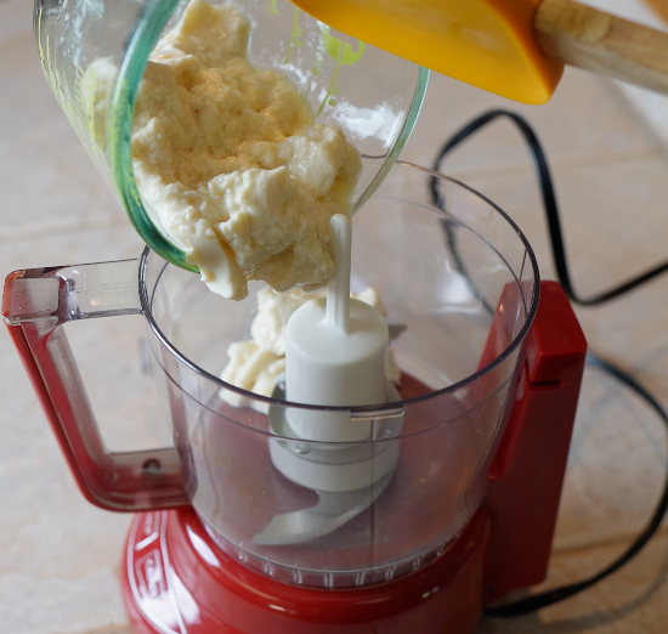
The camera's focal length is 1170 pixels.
For the white plastic shaft, the width is 3.6 centimeters.
From where the picture was taken, the white plastic shaft is about 41.3 centimeters away.
